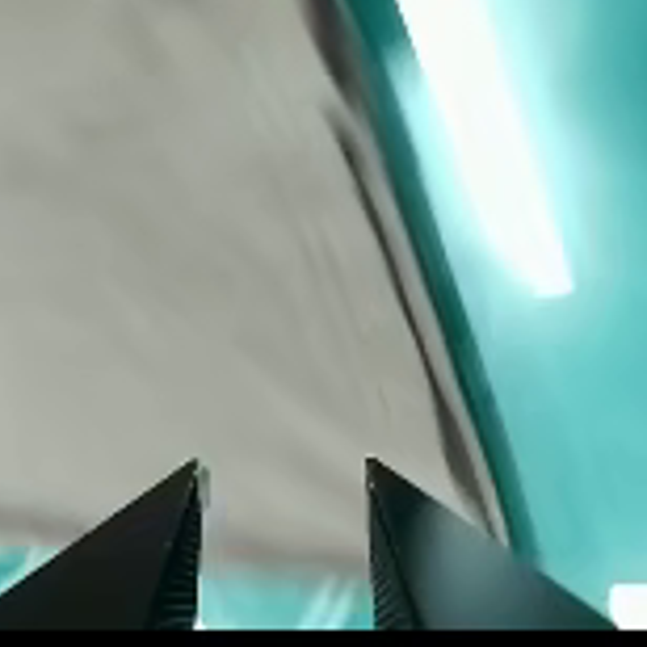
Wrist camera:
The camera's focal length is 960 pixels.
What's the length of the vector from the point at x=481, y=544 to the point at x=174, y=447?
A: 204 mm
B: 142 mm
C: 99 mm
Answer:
A
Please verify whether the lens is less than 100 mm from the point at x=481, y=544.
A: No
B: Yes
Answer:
A
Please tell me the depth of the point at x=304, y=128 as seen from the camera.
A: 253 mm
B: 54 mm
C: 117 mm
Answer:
A
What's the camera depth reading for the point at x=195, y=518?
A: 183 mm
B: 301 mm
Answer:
A
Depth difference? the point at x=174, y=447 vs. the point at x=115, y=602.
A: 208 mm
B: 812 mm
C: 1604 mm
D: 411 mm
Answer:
A
